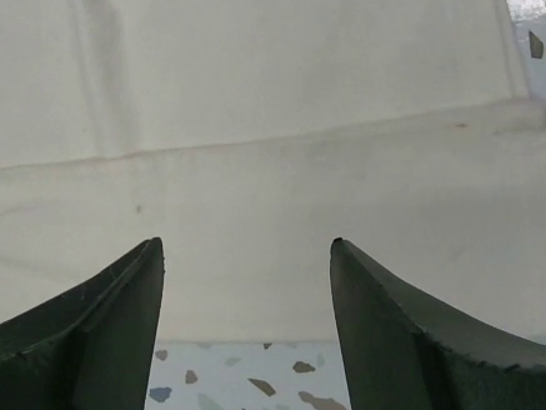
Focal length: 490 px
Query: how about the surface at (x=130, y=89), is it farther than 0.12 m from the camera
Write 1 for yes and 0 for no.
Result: 1
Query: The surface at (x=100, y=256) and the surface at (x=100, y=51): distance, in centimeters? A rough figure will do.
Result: About 13 cm, straight-line.
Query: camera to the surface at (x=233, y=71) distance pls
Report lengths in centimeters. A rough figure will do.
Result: Maybe 27 cm.
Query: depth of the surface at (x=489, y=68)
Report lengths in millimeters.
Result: The surface at (x=489, y=68) sits about 227 mm away.
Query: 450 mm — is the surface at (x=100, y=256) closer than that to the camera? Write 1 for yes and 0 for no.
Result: 1
